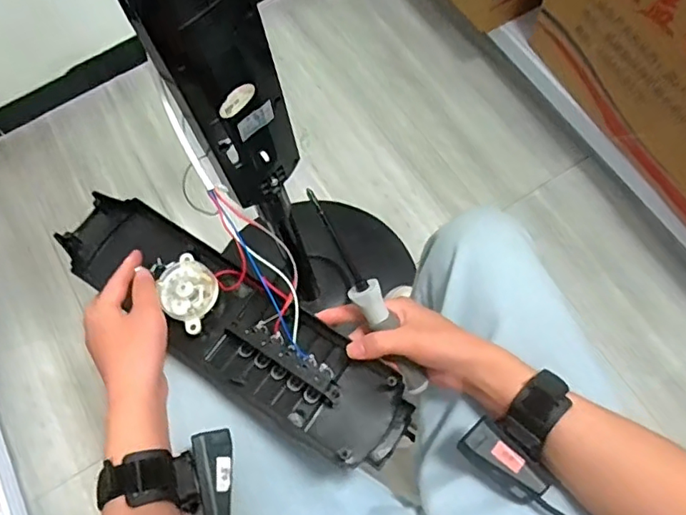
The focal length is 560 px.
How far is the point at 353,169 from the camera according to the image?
1.251 m

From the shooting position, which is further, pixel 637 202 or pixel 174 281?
pixel 637 202

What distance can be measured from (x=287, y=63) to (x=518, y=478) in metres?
1.150

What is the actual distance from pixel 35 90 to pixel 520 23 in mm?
1098

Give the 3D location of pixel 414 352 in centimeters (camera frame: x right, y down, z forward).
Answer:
(5.8, 7.8, 45.7)

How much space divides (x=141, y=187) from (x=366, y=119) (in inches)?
20.96

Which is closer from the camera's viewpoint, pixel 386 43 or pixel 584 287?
pixel 584 287

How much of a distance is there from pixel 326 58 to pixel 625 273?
843 mm

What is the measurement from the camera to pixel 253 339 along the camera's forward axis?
1.529ft

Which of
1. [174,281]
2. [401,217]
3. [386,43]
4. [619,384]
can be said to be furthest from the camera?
[386,43]

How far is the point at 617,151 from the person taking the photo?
1038 mm

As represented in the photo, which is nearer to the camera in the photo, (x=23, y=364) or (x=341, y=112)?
(x=23, y=364)

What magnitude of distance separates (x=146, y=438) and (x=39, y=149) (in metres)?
1.155

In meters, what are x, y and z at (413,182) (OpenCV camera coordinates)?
(0.152, -0.162, 1.203)

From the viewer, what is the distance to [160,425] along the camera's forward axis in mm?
412

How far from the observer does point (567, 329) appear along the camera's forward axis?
1.059 m

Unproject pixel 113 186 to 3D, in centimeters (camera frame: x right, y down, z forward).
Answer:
(-51.8, -16.0, 126.0)

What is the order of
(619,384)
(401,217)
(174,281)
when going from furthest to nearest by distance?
1. (401,217)
2. (619,384)
3. (174,281)

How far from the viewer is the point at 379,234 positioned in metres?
1.105

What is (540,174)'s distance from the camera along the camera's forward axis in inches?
45.34

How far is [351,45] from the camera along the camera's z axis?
1402mm

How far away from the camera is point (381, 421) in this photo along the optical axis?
0.462 metres

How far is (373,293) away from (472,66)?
101.4 cm
